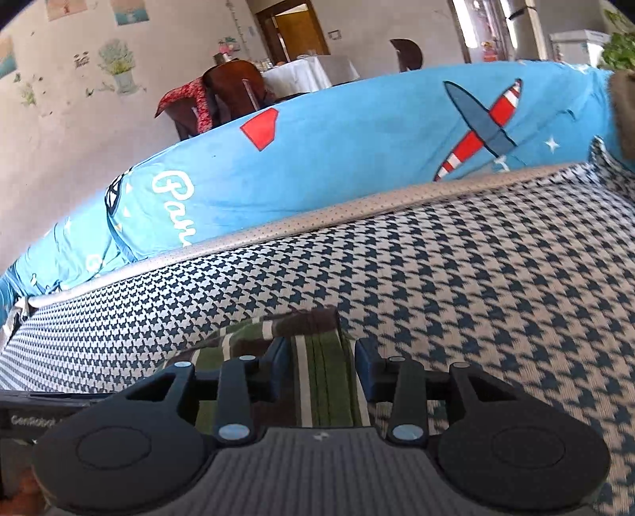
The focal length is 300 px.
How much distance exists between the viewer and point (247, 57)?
2.32 m

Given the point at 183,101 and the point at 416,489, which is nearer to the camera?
the point at 416,489

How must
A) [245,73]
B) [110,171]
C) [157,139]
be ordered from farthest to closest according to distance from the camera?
[157,139] > [110,171] > [245,73]

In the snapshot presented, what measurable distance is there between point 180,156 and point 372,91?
0.31 metres

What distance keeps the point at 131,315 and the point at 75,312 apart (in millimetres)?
263

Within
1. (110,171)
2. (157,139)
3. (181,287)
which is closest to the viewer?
(181,287)

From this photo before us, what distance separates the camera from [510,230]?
0.26 metres

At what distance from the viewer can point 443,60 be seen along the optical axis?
2.72 metres

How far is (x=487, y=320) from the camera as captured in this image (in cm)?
19.5

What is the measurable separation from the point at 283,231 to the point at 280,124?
0.15m

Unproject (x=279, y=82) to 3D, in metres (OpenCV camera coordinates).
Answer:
(-0.249, -1.204, 1.541)

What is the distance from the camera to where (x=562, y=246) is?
212 millimetres

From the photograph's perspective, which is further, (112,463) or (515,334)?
(515,334)

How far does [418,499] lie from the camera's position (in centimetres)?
3.7

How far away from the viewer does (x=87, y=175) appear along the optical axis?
119.9cm

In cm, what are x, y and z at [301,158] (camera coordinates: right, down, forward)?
(-2.5, -16.1, 38.4)

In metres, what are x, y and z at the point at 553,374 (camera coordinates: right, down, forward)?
(0.153, 0.064, 0.141)

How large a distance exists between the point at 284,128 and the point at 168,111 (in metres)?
1.61

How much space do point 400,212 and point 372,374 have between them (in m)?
0.30

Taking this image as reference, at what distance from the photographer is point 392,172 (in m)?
0.37

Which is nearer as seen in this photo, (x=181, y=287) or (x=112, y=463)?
(x=112, y=463)

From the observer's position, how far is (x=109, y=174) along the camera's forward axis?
1.33 metres

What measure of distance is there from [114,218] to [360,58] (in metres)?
3.85
